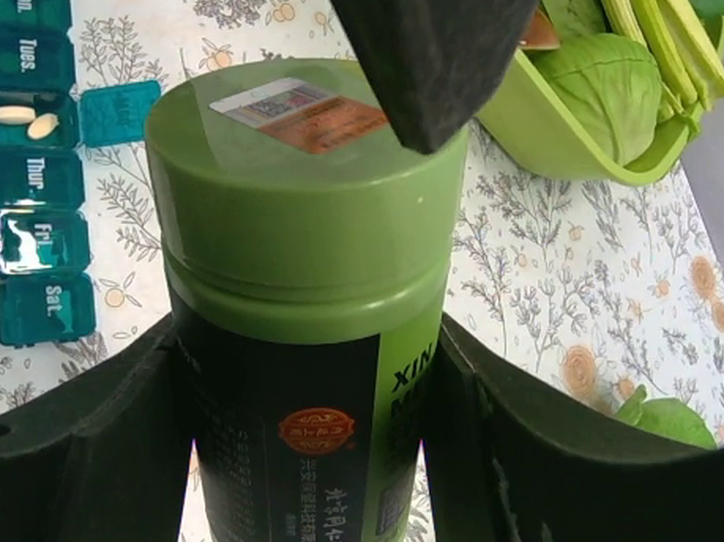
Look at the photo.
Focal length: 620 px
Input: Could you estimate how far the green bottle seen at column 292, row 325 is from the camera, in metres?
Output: Roughly 0.089 metres.
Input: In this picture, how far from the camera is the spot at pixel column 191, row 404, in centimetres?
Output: Roughly 11.5 centimetres.
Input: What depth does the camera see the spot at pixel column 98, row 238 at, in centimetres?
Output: Roughly 29.5 centimetres.
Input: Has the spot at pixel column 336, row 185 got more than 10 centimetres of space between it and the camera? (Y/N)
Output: N.
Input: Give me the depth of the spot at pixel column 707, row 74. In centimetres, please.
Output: Roughly 46.4 centimetres.
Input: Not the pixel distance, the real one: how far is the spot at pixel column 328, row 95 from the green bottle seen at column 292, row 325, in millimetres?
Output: Roughly 37 millimetres.
